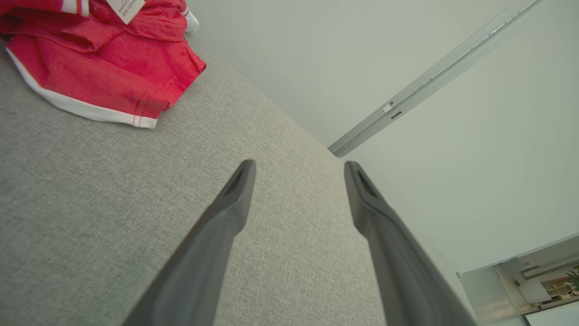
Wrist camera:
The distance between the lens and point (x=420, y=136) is 74 cm.
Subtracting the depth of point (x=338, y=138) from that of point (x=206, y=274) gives -72 cm.
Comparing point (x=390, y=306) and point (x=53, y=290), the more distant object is point (x=53, y=290).
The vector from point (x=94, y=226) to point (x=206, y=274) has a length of 12 cm.
